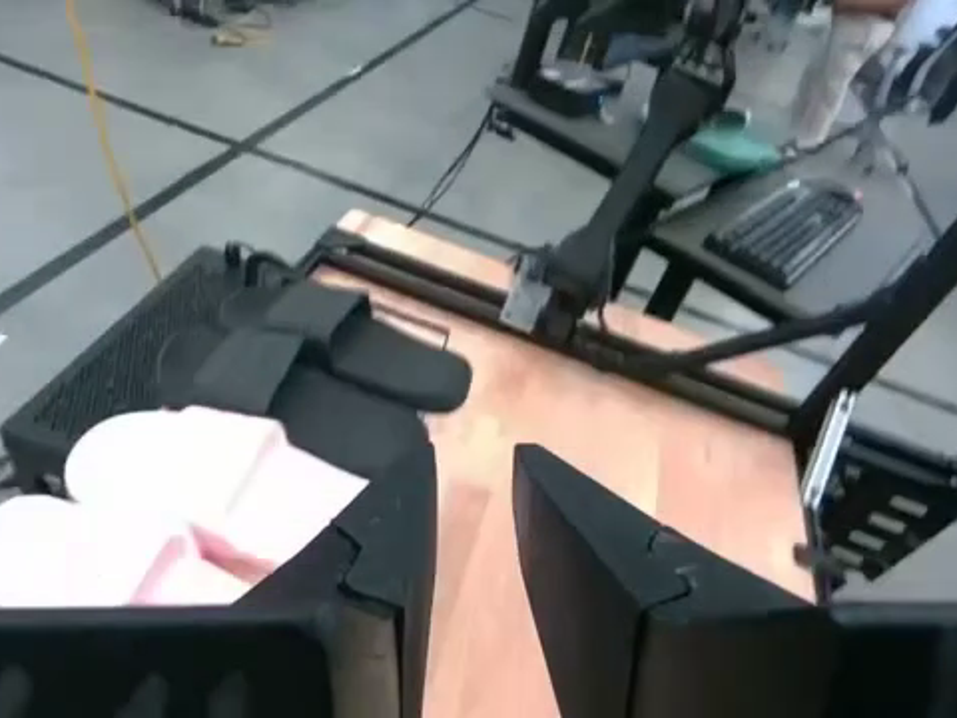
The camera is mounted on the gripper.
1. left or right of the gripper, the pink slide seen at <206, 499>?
left
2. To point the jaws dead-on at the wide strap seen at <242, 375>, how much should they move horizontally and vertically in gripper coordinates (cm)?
left 15.2 cm, down 12.6 cm
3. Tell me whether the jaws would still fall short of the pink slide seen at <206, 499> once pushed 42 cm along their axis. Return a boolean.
false
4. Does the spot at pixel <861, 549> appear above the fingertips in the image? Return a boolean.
false
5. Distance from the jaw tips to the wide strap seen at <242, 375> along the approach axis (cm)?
approximately 37.6 cm
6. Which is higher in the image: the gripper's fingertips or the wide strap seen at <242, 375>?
the wide strap seen at <242, 375>
